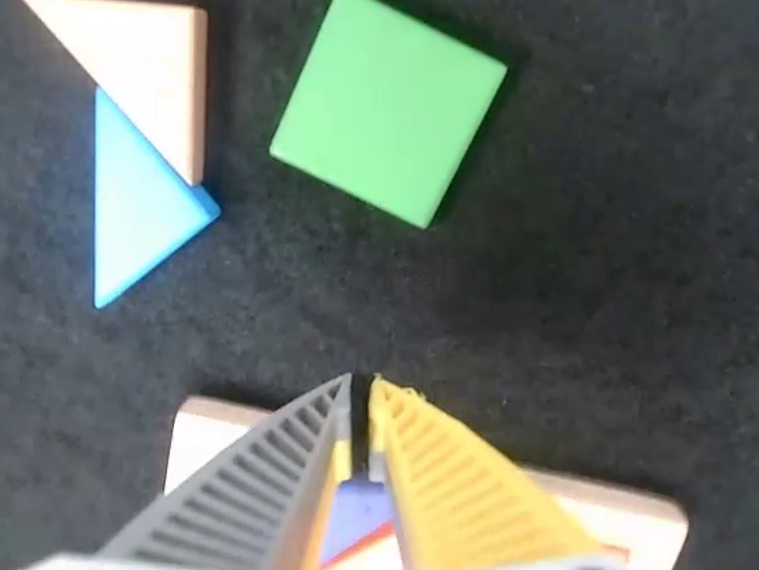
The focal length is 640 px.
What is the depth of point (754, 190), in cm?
11.5
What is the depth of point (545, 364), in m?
0.132
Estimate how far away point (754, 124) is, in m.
0.109
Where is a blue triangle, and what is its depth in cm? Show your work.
Pixel: (135, 212)
Endpoints: (94, 197), (212, 197)
Span in the image = 212 - 94 = 118 px
Real span ≈ 2.1 cm
Depth = focal length × real span / span in the image = 640 × 2.1 / 118 = 11.4 cm
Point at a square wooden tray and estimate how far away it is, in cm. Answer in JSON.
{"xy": [212, 426], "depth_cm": 13.2}
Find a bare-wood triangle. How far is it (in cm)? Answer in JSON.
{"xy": [143, 56], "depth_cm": 10.6}
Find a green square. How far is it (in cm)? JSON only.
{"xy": [387, 105], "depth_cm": 10.8}
